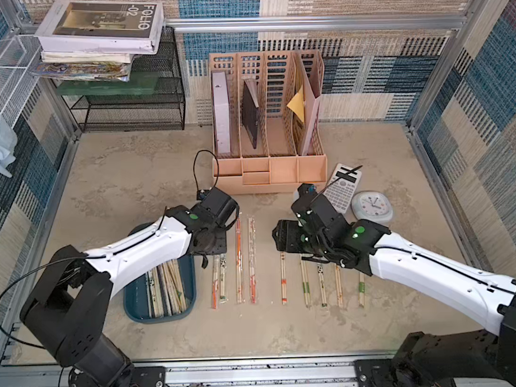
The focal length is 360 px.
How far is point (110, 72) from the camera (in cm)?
82.3
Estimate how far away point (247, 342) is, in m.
0.815
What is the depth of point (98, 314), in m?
0.451
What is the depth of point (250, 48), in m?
1.055
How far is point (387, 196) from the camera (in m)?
1.045
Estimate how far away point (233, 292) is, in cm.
87.2
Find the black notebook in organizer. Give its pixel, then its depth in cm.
(250, 94), 107.0 cm
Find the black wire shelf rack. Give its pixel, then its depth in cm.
(165, 110), 122.2 cm
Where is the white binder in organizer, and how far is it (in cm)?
(220, 92), 103.9 cm
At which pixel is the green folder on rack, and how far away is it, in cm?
(140, 83), 103.6 cm
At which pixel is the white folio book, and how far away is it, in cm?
(124, 27), 84.7 cm
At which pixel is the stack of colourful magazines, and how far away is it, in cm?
(59, 66), 84.0 cm
